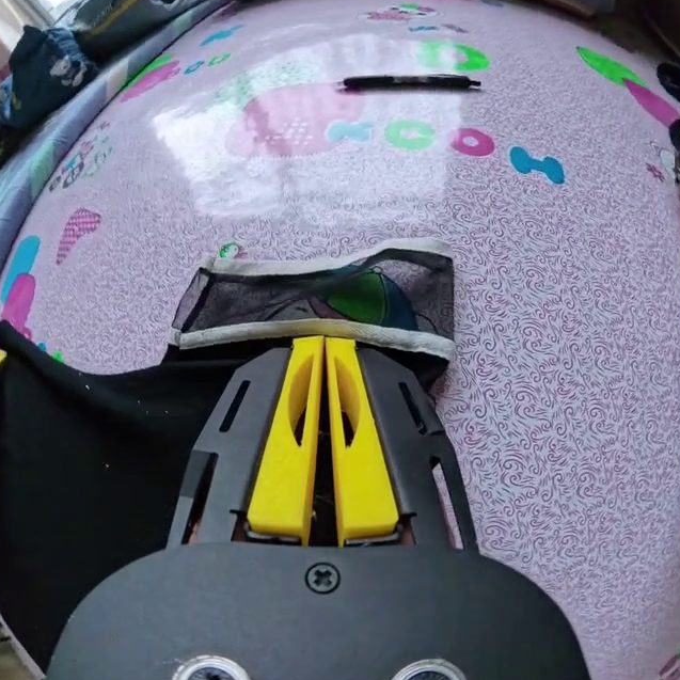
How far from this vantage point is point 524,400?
0.16 meters

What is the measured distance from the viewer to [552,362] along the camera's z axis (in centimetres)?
15.9

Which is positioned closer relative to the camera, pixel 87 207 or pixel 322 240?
pixel 322 240

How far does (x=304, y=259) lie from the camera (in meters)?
0.20

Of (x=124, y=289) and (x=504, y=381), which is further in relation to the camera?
(x=124, y=289)

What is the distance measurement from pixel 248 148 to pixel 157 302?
0.545 ft

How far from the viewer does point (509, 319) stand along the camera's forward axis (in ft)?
0.56

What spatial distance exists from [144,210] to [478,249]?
0.30 m

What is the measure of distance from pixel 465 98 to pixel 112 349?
0.40m

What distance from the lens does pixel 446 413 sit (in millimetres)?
160

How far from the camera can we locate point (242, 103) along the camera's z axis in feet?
0.89

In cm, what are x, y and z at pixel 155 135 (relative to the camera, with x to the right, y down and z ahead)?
(-23.3, -26.9, 29.0)

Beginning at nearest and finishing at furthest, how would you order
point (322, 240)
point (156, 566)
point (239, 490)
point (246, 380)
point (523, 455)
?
point (156, 566) → point (239, 490) → point (246, 380) → point (523, 455) → point (322, 240)

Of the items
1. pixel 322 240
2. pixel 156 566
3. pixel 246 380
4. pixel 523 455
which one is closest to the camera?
pixel 156 566

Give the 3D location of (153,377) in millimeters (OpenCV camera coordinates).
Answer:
(-132, 26, 186)

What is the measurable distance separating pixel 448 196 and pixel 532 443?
0.17 metres

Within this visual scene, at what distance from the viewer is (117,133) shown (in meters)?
0.32

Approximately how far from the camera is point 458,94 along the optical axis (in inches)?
8.87

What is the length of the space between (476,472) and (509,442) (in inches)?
1.00

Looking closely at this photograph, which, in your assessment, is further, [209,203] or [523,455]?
[209,203]

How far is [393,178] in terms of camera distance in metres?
0.21

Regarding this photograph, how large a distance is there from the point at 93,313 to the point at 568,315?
0.38m

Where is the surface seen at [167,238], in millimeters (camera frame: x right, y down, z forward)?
(-151, -90, 229)
